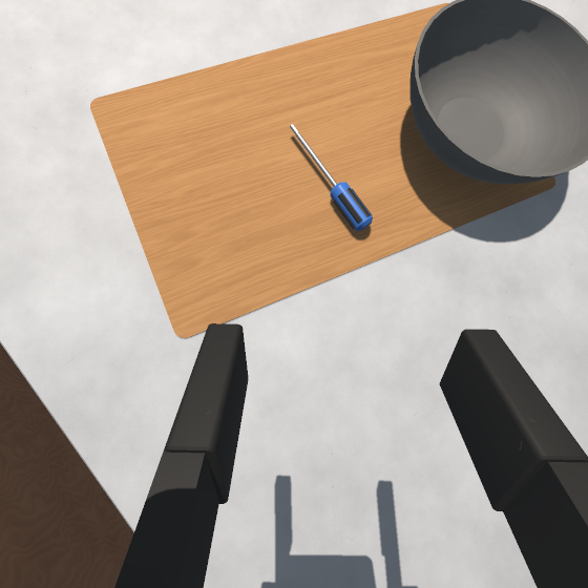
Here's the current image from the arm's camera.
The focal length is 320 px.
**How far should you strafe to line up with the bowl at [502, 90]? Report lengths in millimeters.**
right 196

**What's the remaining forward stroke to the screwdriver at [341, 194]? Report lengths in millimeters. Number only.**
213

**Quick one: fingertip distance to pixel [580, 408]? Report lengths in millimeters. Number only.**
323

